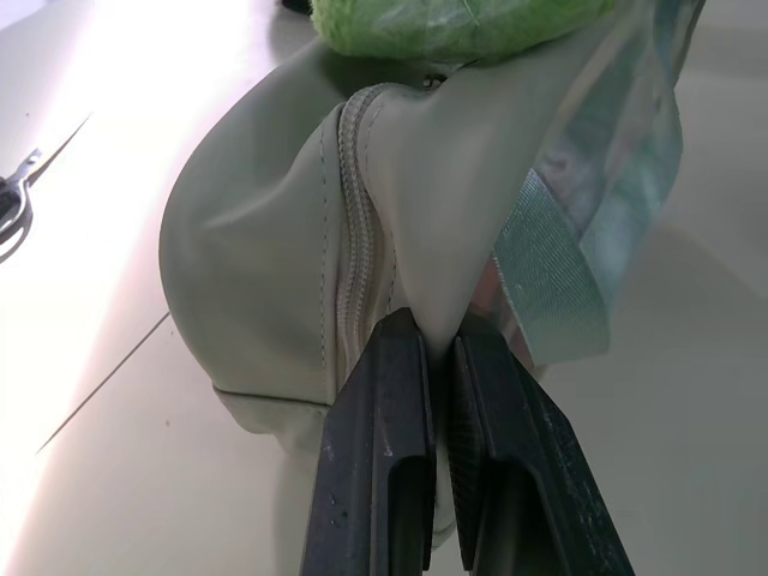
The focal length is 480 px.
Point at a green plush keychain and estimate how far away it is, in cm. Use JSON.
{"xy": [438, 30], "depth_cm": 9.0}
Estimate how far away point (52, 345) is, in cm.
25.3
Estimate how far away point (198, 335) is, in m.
0.125
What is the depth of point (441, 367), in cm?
8.4
